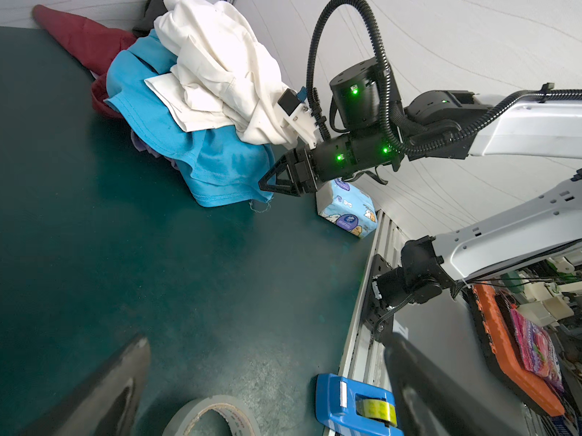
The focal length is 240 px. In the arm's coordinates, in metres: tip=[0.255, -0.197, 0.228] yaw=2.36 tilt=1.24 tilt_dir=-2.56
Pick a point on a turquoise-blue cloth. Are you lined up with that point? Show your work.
Turquoise-blue cloth: at (163, 109)
Spot straight below the gripper: (145, 408)
Error right in the picture ≈ -0.087 m, after correcting for the viewing angle (in raw pixels, the point is right of the landing spot)
Error up in the picture ≈ 0.304 m
Picture right, in the arm's axes = (cos(yaw), sin(yaw)) = (cos(2.36), sin(2.36)) = (-0.710, 0.704)
Picture up, in the arm's axes = (-sin(yaw), cos(yaw)) = (-0.704, -0.710)
Move = error right × picture right + error up × picture up = -0.087 × (-0.710, 0.704) + 0.304 × (-0.704, -0.710) = (-0.152, -0.277) m
Target = tip + move = (0.255, -0.197) + (-0.152, -0.277) = (0.103, -0.474) m
Distance to move = √((-0.152)² + (-0.277)²) = 0.316 m
Lined up (within 0.02 m)? 0.316 ≥ 0.02, so no
